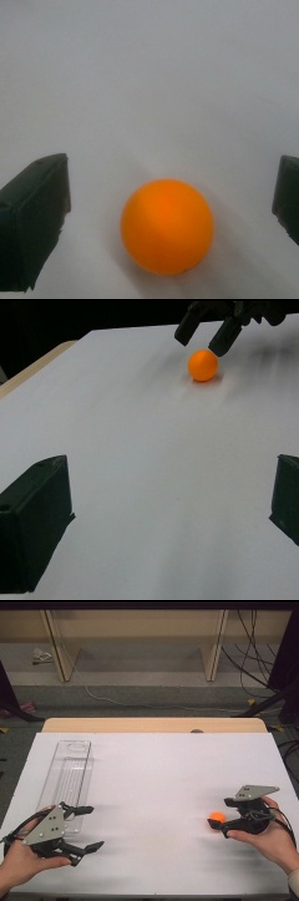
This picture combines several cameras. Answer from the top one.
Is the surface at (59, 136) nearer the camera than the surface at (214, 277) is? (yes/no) No.
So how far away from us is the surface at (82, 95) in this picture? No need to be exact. 0.20m.
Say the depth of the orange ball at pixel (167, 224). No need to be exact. 0.11m.
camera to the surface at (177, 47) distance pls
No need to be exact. 0.22m.
